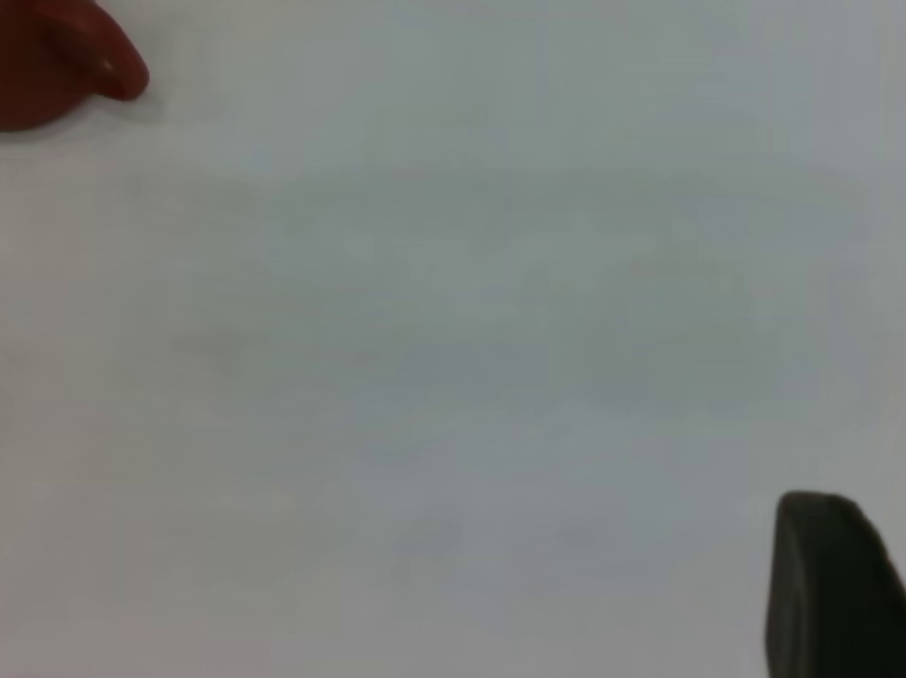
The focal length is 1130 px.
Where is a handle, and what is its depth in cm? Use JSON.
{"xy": [118, 77], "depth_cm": 55.6}
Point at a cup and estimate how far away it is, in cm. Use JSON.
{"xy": [10, 58], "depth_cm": 53.6}
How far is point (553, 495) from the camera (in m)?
0.484
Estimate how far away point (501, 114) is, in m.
0.583
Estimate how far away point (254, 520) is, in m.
0.481
